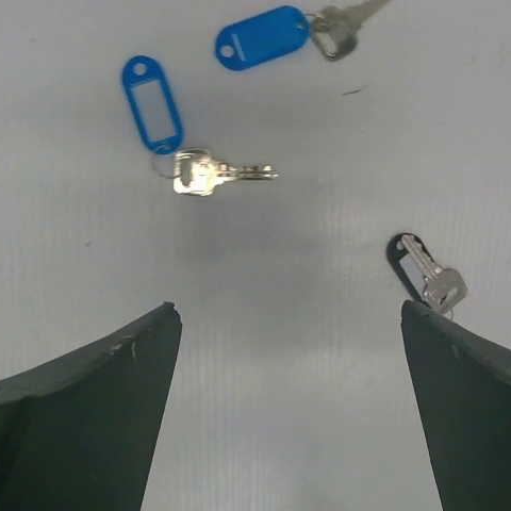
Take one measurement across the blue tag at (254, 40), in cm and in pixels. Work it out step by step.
Physical size ≈ 4.9 cm
Edges: (216, 55), (307, 21)
Size in the image = √((307 - 216)² + (55 - 21)²) = 97 px
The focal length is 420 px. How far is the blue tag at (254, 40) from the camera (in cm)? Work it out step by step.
Distance = focal length · physical size / size in the image = 420 · 4.9 / 97 = 21.2 cm
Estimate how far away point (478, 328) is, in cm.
24.6
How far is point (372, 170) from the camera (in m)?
0.23
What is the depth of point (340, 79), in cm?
21.5
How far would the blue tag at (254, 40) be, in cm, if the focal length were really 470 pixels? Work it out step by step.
Distance = focal length · physical size / size in the image = 470 · 4.9 / 97 = 23.7 cm
